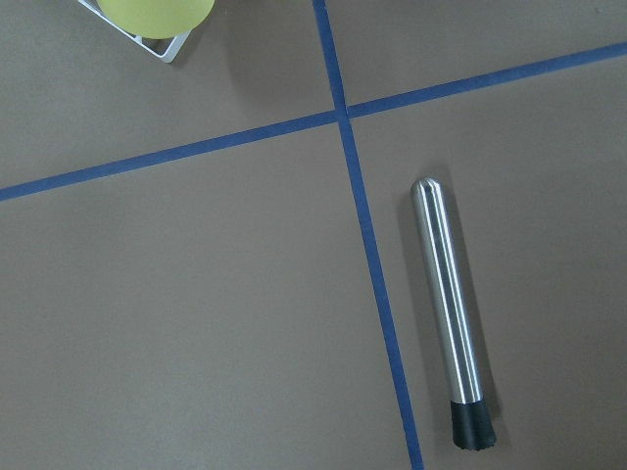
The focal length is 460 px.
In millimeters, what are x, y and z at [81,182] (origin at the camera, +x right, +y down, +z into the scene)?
(-192, -46, 377)

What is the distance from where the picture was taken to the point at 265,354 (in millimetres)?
374

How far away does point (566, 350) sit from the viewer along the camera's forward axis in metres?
0.36

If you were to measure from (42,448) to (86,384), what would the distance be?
0.07 meters

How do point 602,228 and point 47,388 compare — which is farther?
point 47,388

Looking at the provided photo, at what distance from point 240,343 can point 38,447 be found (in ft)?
0.66

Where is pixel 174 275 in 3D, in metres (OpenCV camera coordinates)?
(-0.115, 0.031, 0.376)

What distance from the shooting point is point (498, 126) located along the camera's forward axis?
1.158 ft

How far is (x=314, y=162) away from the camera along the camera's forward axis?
14.32 inches

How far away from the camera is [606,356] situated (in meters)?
0.36

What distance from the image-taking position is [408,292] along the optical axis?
36.4 cm

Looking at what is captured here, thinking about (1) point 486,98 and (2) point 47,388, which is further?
(2) point 47,388

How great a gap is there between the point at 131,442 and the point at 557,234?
387 millimetres

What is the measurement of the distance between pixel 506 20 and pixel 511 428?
0.32 metres

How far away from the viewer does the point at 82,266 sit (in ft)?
1.25

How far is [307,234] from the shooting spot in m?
0.37

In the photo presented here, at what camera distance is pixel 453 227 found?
14.13 inches

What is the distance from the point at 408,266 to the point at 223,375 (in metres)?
0.17

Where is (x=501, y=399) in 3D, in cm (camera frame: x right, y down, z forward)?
(14.9, 12.9, 36.3)

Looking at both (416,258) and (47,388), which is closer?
(416,258)

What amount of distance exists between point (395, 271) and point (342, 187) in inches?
3.13
